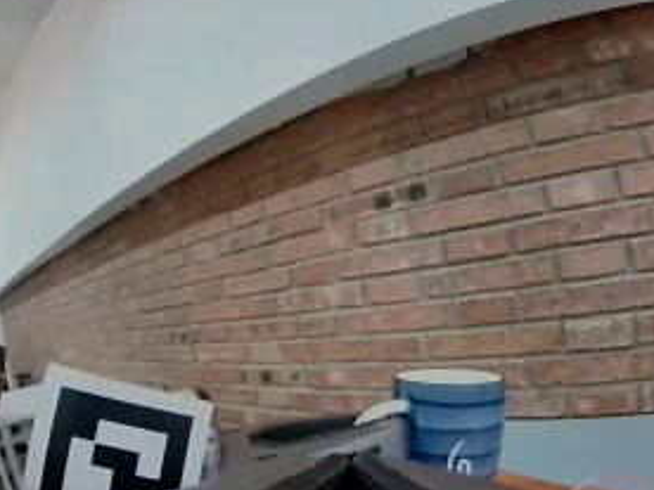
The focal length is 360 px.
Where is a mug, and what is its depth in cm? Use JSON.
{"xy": [453, 410], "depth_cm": 20.1}
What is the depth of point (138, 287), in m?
1.159
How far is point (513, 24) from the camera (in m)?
0.467
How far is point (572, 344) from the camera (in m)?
0.533
